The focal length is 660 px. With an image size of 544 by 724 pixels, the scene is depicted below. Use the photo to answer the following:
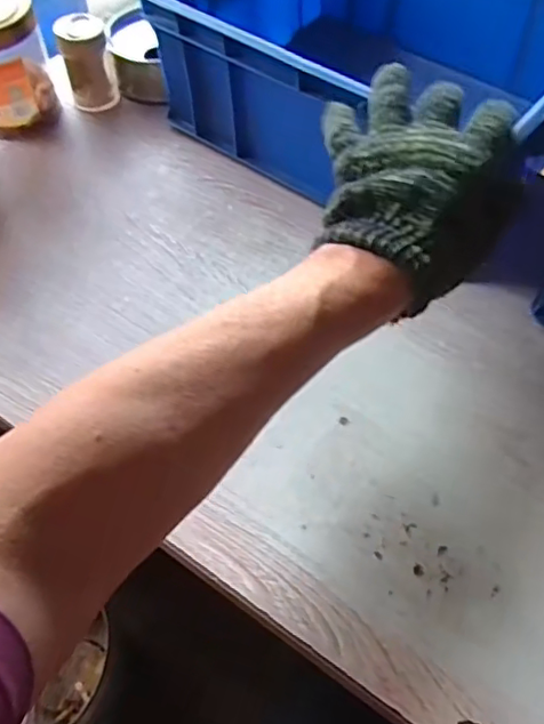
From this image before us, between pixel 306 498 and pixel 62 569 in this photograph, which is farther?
pixel 306 498

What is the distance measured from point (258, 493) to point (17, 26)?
461mm

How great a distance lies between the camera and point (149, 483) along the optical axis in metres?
0.284

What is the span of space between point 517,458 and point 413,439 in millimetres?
70

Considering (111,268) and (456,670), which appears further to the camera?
(111,268)

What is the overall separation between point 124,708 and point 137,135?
2.748 feet

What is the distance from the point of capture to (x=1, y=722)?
0.213 m

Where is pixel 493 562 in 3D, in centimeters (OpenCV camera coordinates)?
(13.7, 12.4, 40.3)

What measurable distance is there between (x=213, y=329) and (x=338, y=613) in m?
0.189

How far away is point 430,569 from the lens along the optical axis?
40.1cm

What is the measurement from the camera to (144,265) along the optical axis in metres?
0.550

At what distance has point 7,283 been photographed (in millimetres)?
545

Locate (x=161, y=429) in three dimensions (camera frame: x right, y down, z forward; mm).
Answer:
(-48, 30, 287)

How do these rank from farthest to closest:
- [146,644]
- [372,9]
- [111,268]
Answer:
[146,644] → [372,9] → [111,268]

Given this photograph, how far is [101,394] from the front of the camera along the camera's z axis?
28.4 centimetres

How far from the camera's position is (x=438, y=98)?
41.7 cm

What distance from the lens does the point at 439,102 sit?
1.358 ft

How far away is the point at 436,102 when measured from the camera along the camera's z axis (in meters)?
0.414

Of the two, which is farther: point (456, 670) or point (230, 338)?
point (456, 670)

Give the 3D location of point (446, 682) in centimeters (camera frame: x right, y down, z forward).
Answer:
(9.8, 18.0, 36.4)

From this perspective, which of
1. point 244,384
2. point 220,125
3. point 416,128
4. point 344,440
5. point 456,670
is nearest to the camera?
point 244,384

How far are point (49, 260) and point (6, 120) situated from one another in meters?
0.164

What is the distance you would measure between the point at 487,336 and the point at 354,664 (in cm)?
26.2
